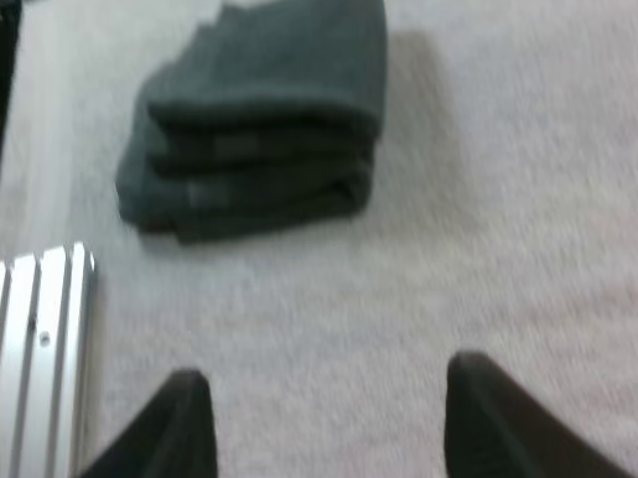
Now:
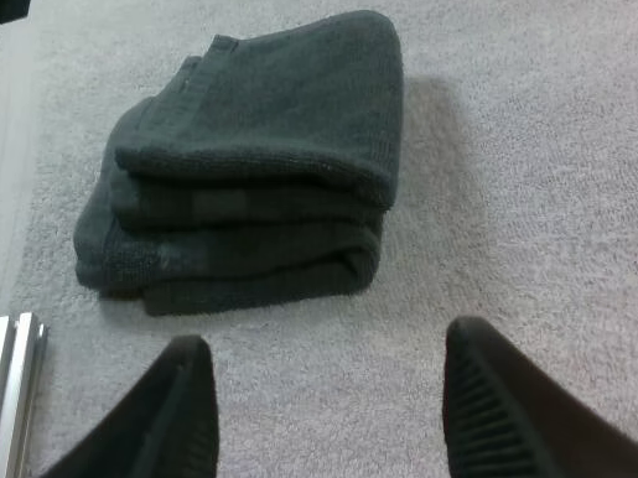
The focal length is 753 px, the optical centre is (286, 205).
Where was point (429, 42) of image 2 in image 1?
[410, 0]
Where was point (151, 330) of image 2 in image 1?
[184, 256]
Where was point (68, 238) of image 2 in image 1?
[108, 186]
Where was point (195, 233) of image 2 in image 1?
[216, 174]
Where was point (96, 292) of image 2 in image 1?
[135, 229]
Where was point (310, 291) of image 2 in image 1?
[316, 217]
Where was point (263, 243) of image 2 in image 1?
[274, 179]
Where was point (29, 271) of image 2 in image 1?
[76, 216]
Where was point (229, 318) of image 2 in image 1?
[250, 243]
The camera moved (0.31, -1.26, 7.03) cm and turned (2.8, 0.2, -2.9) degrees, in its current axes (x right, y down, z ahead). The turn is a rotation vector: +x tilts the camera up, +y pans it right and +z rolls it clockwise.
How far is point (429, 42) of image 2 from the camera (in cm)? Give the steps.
In image 1: (410, 0)
Lens distortion: small
Without the rotation = (410, 0) rotated by (-2.8, -0.2, 2.9) degrees = (415, 45)
Disparity in x = 415 - 429 = -14 px
Pixels from centre = 415 - 286 = 129 px
Depth = (focal length * move right - pixels from centre * move ahead) / disparity = (753 * 0.31 - 129 * 7.03) / (-14) = (233.43 - 906.87) / (-14) = -673.44 / (-14) = 48.1 cm
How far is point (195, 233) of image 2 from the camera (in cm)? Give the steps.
In image 1: (216, 174)
Lens distortion: small
Without the rotation = (216, 174) rotated by (-2.8, -0.2, 2.9) degrees = (214, 207)
Disparity in y = 207 - 233 = -26 px
Pixels from centre = 207 - 205 = 2 px
Depth = (focal length * move down - pixels from centre * move ahead) / disparity = (753 * (-1.26) - 2 * 7.03) / (-26) = (-948.78 - 14.06) / (-26) = -962.84 / (-26) = 37.0 cm
